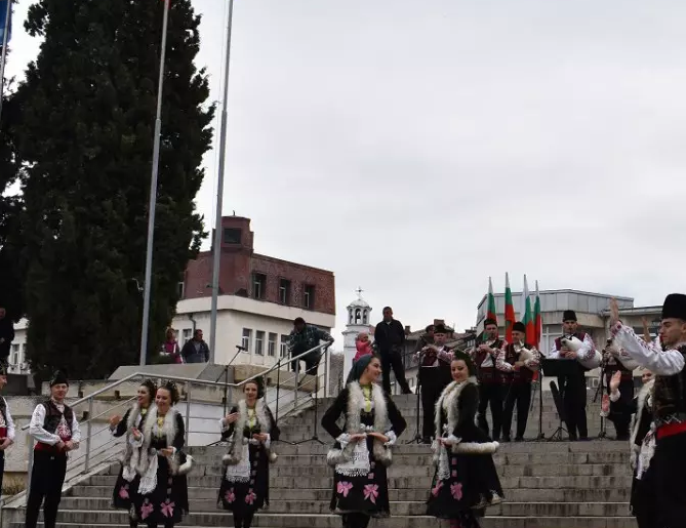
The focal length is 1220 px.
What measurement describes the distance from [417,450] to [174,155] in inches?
544

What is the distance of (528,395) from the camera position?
1767cm

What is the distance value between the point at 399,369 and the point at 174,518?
8.31 m

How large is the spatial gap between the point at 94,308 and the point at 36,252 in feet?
6.74

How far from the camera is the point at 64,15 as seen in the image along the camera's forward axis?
28.4m

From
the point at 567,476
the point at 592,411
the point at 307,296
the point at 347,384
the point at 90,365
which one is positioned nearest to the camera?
the point at 347,384

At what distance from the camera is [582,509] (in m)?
13.3

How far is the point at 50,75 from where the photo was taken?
1121 inches

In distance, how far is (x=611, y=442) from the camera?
15751mm

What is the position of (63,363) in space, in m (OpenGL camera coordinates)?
(-6.21, -2.21, -27.11)

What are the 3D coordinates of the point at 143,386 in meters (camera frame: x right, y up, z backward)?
(-2.24, -1.36, -13.65)

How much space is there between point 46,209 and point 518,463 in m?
15.3

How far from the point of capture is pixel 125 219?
27512mm

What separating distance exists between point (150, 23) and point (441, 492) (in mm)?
19982

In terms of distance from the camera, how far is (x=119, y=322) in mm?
26868

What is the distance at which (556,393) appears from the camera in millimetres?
17883

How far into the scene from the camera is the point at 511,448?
16118mm

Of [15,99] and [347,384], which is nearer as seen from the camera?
[347,384]

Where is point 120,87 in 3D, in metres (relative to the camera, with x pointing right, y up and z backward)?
(-5.03, 3.99, -27.54)

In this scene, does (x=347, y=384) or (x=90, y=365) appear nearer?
(x=347, y=384)

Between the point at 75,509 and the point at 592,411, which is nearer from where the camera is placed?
the point at 75,509

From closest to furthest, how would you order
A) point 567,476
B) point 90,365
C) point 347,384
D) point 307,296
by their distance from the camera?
point 347,384
point 567,476
point 90,365
point 307,296

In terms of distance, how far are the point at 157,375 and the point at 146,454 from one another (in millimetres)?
7288
